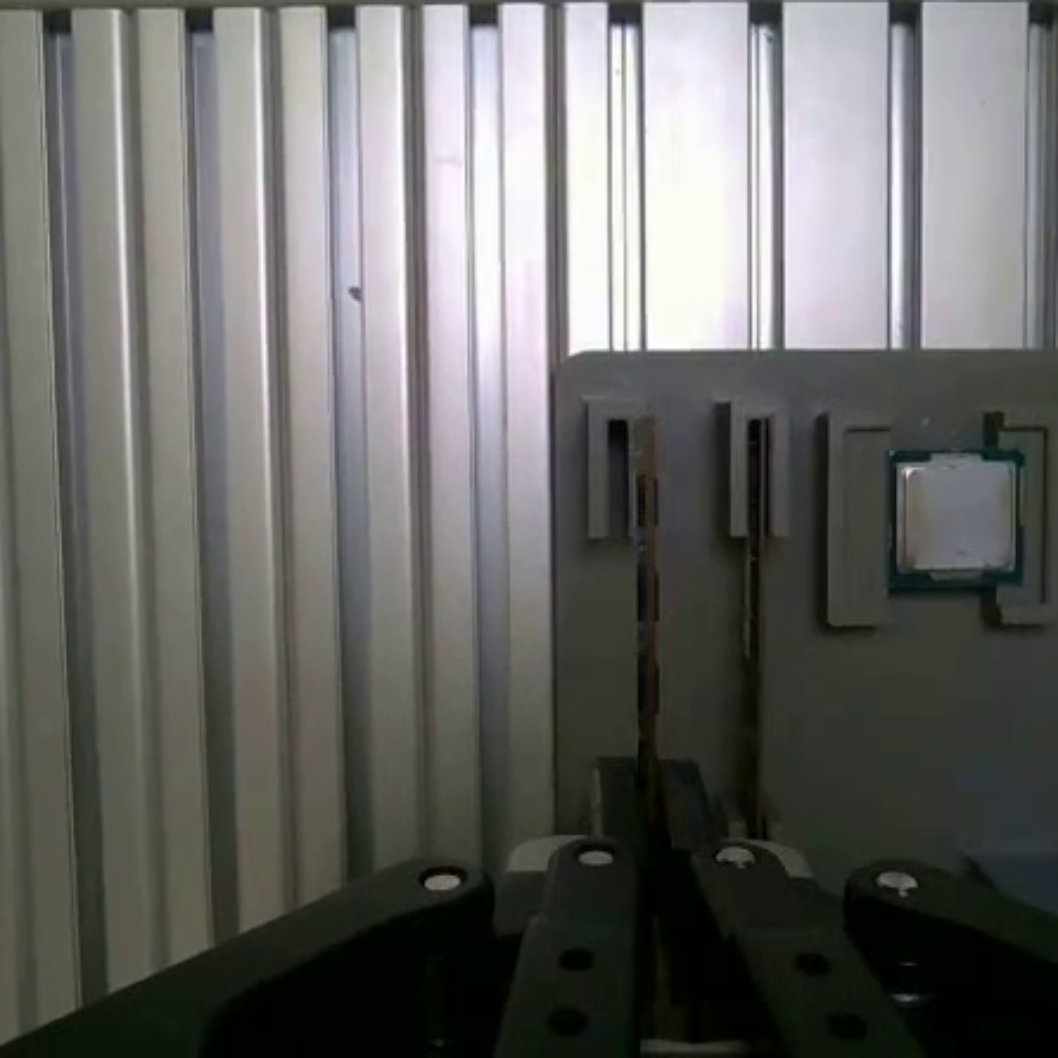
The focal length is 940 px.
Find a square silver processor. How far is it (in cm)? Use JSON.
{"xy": [959, 499], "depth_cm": 24.8}
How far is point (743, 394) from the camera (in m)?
0.258
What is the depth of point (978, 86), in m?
0.261
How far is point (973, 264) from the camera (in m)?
0.263
